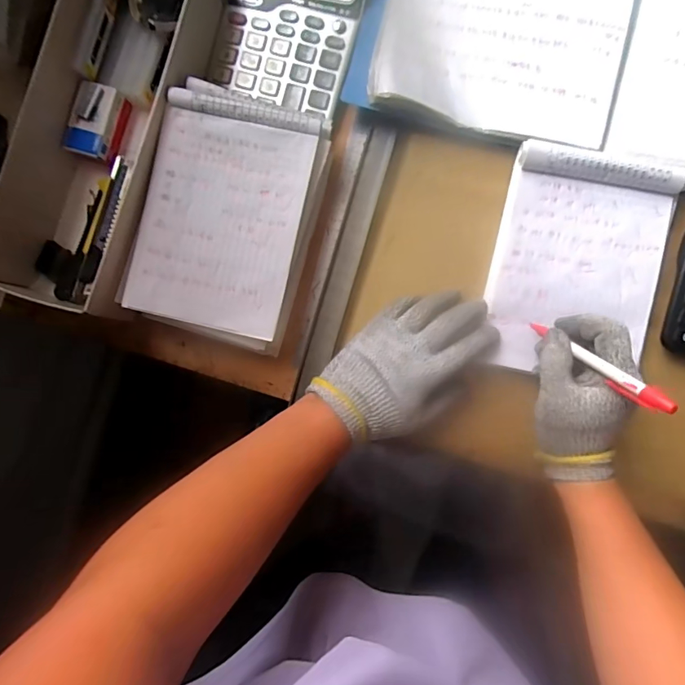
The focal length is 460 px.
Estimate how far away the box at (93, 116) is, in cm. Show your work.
Edges: (108, 86), (86, 157)
Physical size parallel to the image plane ≈ 7.3 cm
Size in the image = √((108 - 86)² + (157 - 86)²) = 74 px
Distance from the camera = focal length × physical size / size in the image = 460 × 7.3 / 74 = 45.4 cm
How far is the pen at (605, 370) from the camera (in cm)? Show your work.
Edges: (529, 327), (677, 410)
Physical size parallel to the image plane ≈ 12.7 cm
Size in the image = √((677 - 529)² + (410 - 327)²) = 170 px
Distance from the camera = focal length × physical size / size in the image = 460 × 12.7 / 170 = 34.4 cm
